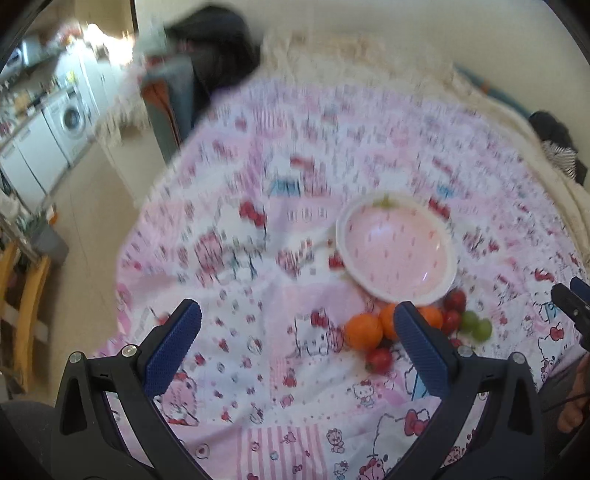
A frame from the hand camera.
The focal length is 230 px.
> For this photo, is the pink strawberry-print bowl at <396, 248> or the red fruit at <379, 360> closer to the camera?
It's the red fruit.
> If you stretched a string from the pink strawberry-print bowl at <396, 248> straight to the red fruit at <379, 360>, how long would it be?
Around 17.9 cm.
> Could you estimate how far the point at <378, 364> is from the camera?
It's roughly 20.3 cm from the lens.
> Need depth of the point at <455, 399> from the camera.
Estimated at 4.2 cm.
> Is the point at <416, 259> more distant from the camera than 49 cm?
No.
> Is the point at <436, 98> farther from the camera than the point at <433, 282>, or is it the other way around?
The point at <436, 98> is deeper.
> Range to the point at <181, 258>?
27.7 cm.
> I want to know how far the point at <258, 118> is from the camera.
Roughly 45.4 cm.
